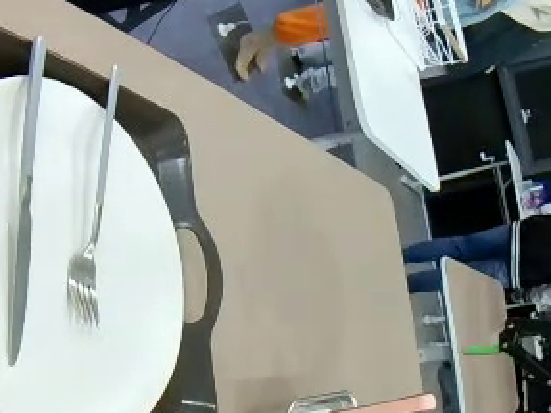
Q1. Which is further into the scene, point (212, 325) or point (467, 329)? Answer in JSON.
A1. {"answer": "point (467, 329)"}

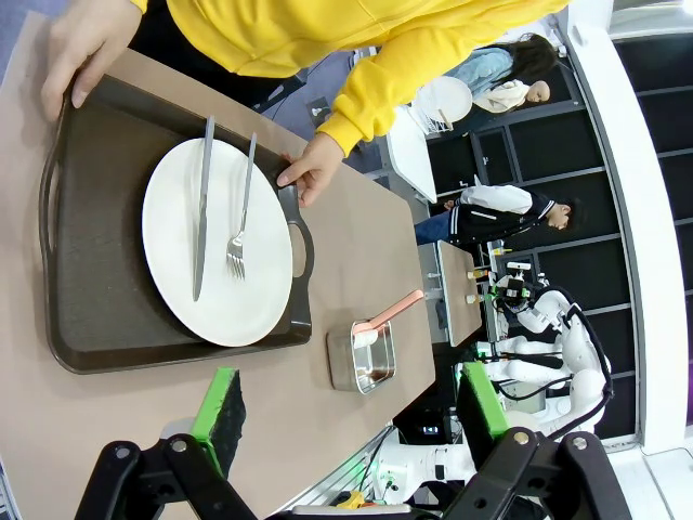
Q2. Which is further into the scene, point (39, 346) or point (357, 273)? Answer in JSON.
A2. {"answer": "point (357, 273)"}

